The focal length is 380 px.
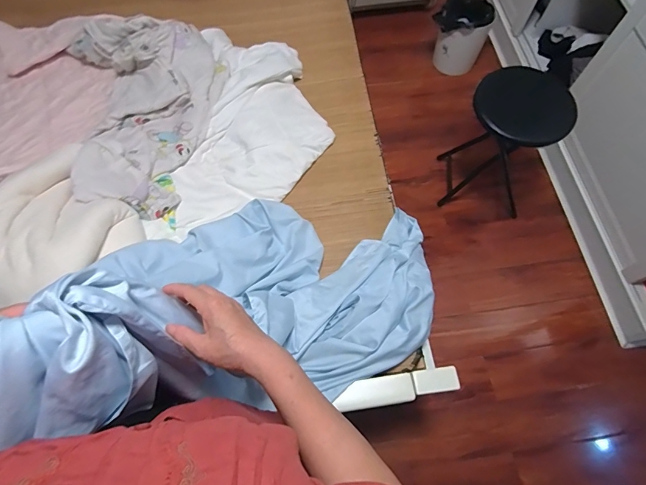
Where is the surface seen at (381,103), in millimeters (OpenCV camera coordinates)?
(256, -608, 1671)

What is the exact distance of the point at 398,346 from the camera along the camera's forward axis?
2.772 feet

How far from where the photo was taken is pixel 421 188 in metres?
1.559

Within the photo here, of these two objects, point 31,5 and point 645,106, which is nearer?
point 645,106

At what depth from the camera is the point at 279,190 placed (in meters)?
1.075

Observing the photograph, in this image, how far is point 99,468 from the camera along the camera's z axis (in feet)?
0.905

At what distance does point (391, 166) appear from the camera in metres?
1.580

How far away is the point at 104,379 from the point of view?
1.162ft

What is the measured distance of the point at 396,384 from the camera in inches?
32.28

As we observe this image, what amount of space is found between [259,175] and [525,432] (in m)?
1.141

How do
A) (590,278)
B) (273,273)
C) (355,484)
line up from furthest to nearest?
(590,278) > (273,273) > (355,484)

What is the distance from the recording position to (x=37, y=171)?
868 millimetres

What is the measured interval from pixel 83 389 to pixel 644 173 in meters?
1.610

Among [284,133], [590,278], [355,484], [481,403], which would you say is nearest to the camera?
[355,484]

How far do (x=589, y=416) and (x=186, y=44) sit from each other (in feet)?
5.715

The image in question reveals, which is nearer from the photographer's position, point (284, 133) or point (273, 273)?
point (273, 273)

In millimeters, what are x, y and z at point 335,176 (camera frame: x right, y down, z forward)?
(37, -191, 1099)

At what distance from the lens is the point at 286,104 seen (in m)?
1.150

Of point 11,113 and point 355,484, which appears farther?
point 11,113

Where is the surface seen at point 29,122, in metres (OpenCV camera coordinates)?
(-0.895, -0.365, 1.161)

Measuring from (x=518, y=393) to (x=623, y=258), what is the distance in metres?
0.583

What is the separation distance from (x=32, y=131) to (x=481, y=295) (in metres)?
1.540

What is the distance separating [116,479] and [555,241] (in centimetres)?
159.0
